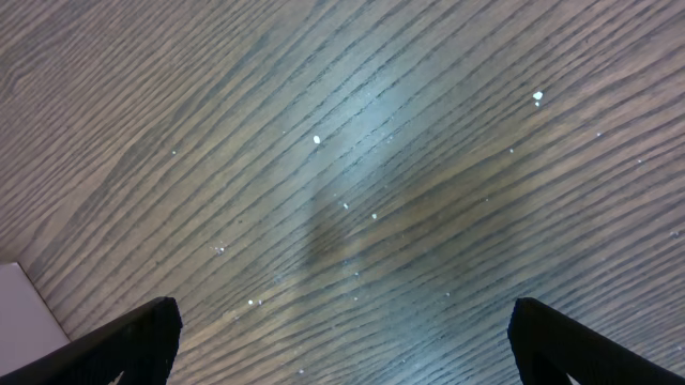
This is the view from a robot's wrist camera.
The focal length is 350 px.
Measured from the camera, the closer of the spot at (474, 172) and the spot at (226, 367) is the spot at (474, 172).
The distance separating the spot at (19, 44) and the spot at (458, 335) is roughly 0.326 m.
The depth of the spot at (19, 44) is 0.223 m.
From the viewpoint of this photo, the spot at (534, 102) is 0.175 m away.
